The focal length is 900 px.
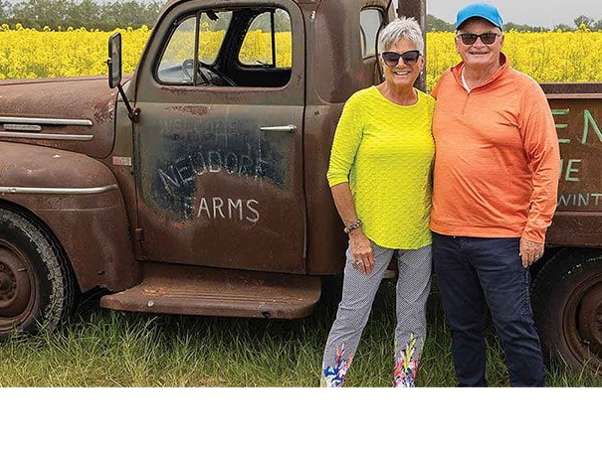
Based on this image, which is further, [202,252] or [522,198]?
[202,252]

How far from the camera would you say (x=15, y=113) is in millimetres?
5362

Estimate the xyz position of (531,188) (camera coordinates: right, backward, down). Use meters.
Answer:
(0.97, -3.80, -0.16)

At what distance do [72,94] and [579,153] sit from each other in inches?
113

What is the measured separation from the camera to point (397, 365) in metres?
4.32

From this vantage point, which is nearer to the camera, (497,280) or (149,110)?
(497,280)

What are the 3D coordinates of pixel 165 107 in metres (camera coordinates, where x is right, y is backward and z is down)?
(-0.74, -4.85, -0.64)

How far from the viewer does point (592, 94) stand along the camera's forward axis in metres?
4.18

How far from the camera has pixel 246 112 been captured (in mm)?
4627

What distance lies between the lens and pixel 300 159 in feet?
14.9

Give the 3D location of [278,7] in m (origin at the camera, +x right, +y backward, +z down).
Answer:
(-0.12, -4.60, -1.13)

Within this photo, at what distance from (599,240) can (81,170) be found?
273 cm

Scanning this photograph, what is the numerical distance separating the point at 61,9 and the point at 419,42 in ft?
19.9

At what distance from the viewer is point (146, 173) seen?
4930mm

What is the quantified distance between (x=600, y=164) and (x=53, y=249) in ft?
9.60

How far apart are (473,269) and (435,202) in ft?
1.13

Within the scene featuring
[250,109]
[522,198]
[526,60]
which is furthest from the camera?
[526,60]

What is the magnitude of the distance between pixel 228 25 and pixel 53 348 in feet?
6.75

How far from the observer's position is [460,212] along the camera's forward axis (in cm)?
381

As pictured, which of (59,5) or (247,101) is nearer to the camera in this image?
(247,101)

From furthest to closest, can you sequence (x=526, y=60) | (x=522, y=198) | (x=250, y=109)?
(x=526, y=60) → (x=250, y=109) → (x=522, y=198)

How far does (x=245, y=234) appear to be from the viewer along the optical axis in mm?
4789

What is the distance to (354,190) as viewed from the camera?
3.98m
